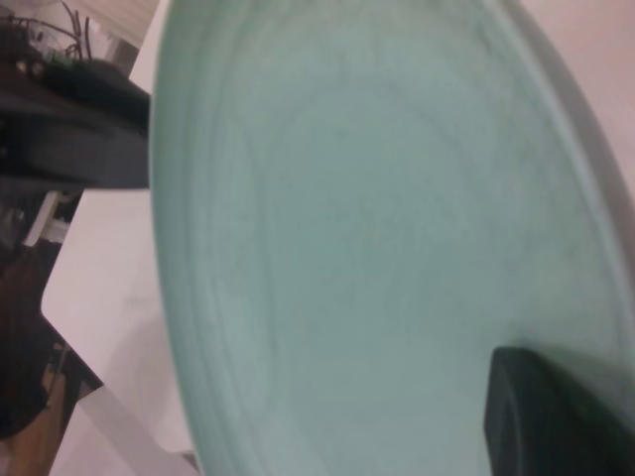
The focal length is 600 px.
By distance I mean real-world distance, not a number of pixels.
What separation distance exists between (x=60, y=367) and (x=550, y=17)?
1.228m

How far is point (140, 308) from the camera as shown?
0.650m

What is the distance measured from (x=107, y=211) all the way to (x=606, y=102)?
611 mm

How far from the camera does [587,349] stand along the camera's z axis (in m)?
0.107

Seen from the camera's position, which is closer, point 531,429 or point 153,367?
point 531,429

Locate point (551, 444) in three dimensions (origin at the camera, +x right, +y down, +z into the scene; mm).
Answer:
(35, 30, 90)

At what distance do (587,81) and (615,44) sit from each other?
0.025m

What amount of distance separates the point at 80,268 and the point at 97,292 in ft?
0.241

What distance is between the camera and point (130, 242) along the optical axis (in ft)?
2.323

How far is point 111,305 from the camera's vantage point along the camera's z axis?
697mm

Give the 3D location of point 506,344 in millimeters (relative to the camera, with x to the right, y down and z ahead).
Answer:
(41, 21, 128)

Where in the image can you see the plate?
[377,229]

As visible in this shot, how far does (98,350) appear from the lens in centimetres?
68.8

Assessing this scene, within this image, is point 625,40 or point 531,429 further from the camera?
point 625,40

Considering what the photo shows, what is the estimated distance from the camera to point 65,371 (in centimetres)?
130.0

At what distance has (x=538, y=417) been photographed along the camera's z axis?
97 mm

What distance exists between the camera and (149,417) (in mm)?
575
